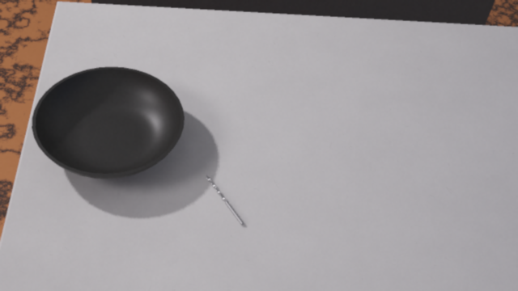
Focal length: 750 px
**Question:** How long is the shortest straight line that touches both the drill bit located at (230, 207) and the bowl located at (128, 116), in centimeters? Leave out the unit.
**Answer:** 4

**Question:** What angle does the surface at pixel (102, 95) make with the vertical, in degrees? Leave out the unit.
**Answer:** 55

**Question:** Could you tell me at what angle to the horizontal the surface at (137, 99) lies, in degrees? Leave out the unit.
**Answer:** 36

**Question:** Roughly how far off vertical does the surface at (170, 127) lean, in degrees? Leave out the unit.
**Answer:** 45

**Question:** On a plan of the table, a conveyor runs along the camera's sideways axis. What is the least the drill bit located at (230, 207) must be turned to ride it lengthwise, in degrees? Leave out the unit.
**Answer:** 57

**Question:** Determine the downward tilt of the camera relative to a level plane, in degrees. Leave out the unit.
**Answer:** 49

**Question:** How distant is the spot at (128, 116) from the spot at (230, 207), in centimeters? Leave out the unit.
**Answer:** 14

